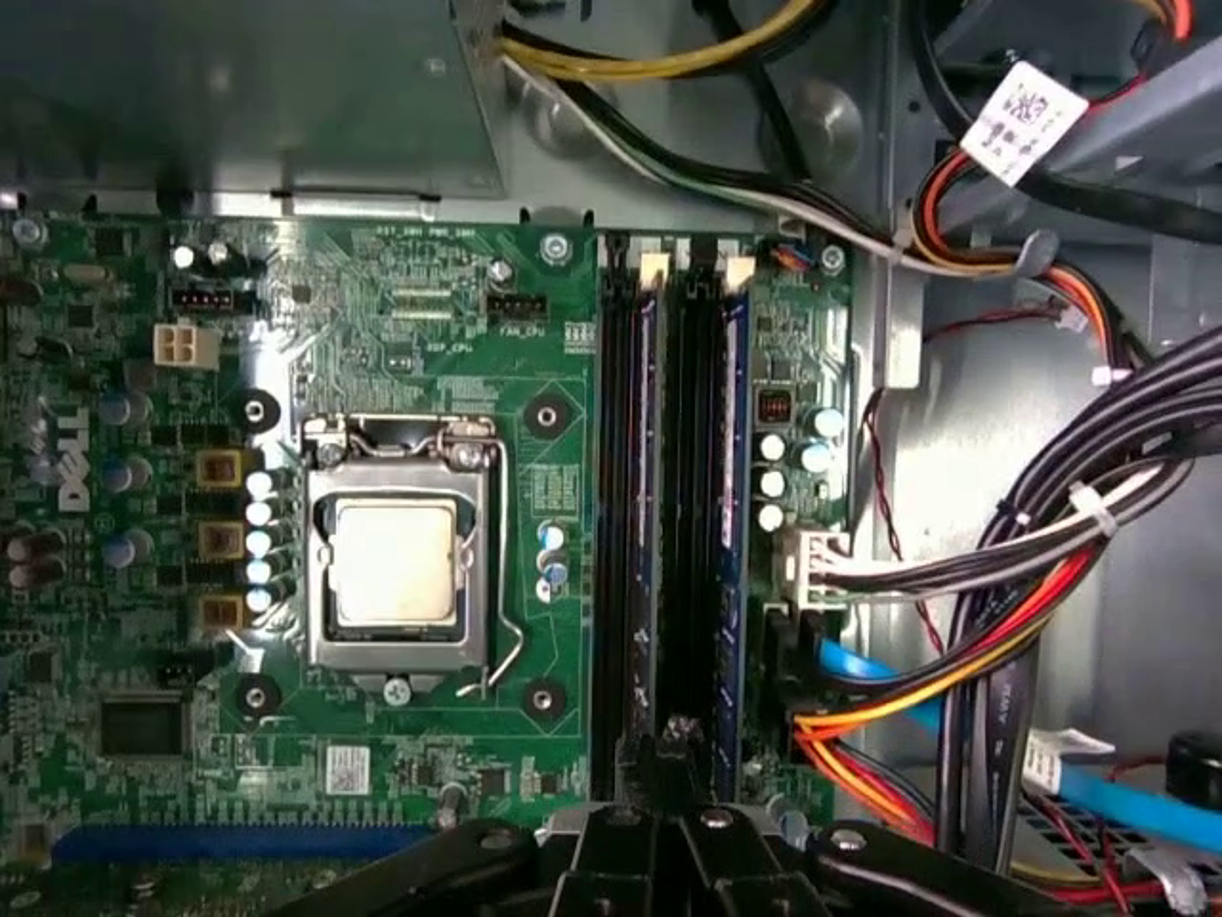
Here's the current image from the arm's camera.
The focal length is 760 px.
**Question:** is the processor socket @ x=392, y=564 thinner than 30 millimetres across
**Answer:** no

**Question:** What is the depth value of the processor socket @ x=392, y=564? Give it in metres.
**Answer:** around 0.193 metres

